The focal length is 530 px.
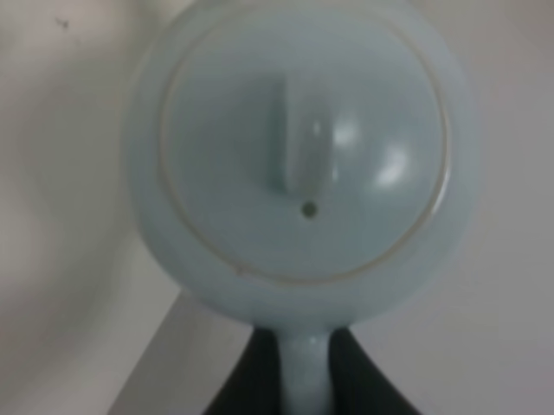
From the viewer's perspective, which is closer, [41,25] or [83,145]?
[41,25]

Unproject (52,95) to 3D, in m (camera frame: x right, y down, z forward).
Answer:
(-0.067, -0.034, 0.158)

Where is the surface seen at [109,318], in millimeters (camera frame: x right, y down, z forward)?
(-77, 50, 239)

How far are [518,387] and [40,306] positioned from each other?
263 millimetres

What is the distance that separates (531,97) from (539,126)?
0.061 ft

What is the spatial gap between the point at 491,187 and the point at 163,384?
0.747 feet

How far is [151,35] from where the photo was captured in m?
0.184

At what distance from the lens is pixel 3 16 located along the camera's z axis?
0.134 metres

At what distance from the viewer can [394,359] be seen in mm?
321

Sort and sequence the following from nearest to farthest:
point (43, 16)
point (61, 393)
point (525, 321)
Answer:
point (43, 16) → point (61, 393) → point (525, 321)

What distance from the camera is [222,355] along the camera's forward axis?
314 millimetres

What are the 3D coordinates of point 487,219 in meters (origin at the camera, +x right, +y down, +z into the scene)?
(0.123, 0.006, 0.315)

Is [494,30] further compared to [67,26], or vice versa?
[494,30]

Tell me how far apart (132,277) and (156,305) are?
3.8 centimetres

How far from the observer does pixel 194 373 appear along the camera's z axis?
315 mm

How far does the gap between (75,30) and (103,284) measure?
0.358ft

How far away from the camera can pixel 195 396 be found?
31.1 cm

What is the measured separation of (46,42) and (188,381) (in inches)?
8.79

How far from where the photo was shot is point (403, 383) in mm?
320

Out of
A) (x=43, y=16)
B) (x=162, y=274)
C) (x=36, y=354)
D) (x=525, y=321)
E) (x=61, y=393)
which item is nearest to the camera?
(x=43, y=16)

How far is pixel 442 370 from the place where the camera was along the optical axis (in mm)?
314

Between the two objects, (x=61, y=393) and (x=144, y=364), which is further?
(x=144, y=364)

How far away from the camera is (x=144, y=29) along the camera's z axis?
0.588ft
